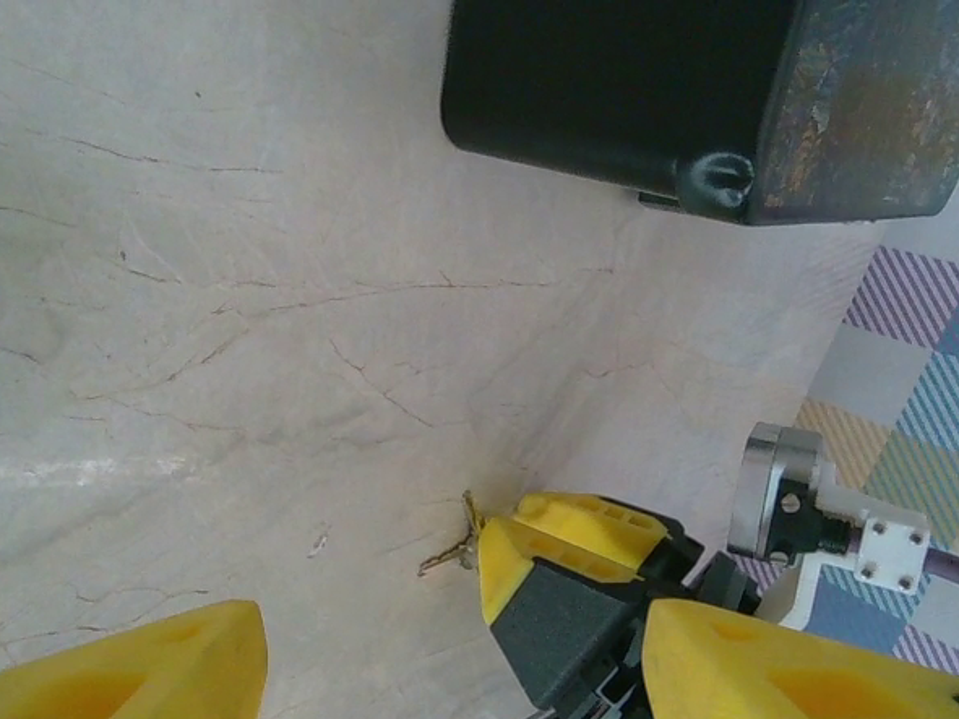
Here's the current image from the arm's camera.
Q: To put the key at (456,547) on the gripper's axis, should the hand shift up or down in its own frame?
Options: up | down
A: down
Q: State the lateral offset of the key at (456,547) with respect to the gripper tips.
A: Right: 0.1 inches.
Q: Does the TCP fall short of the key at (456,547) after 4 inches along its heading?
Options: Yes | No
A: Yes
